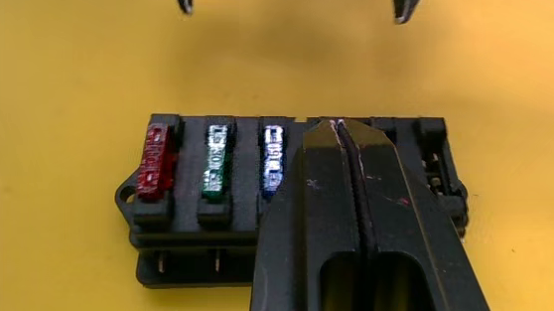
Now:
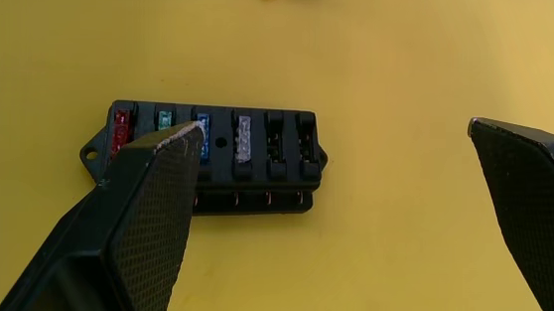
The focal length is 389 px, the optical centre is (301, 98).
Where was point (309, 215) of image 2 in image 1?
hidden
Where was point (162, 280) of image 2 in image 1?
on the gripper
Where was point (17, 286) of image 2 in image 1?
on the gripper
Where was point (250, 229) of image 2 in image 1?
hidden
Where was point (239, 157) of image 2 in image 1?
hidden
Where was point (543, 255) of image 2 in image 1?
on the gripper
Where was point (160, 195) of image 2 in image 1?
on the gripper
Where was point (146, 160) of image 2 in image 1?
on the gripper
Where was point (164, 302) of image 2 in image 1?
on the gripper
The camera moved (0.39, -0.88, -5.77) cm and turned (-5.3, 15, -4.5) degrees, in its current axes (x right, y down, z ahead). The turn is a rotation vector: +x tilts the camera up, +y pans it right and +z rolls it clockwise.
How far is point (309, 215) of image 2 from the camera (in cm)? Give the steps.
Match in image 1: hidden, so can't triangulate
Estimated depth ≈ 18.2 cm
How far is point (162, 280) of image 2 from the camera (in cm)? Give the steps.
Match in image 1: it moves with the camera, so can't triangulate
Estimated depth ≈ 7.4 cm
